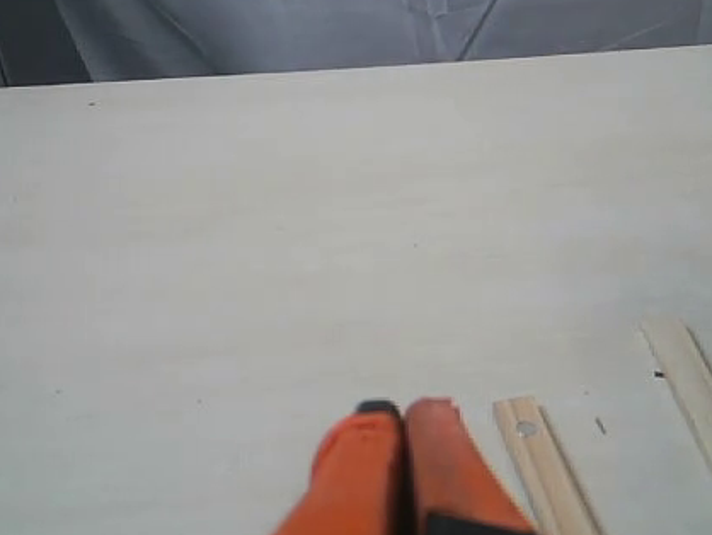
The straight-line distance between the surface at [191, 469] and the surface at [329, 258] is 149 mm.
The 3D distance between the surface at [462, 304] and the surface at [310, 438] comes to 110 mm.
The image puts the surface at [368, 220] at a depth of 482 mm.
